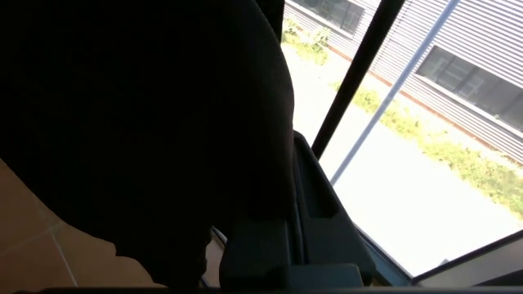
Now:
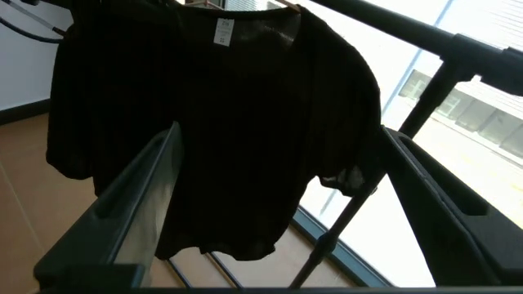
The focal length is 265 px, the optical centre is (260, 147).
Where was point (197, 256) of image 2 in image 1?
hidden
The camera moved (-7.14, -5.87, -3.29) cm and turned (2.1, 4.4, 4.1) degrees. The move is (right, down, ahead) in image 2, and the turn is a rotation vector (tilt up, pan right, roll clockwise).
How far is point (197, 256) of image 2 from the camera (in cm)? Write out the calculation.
Match in image 1: hidden, so can't triangulate
Depth by eye ≈ 115.7 cm
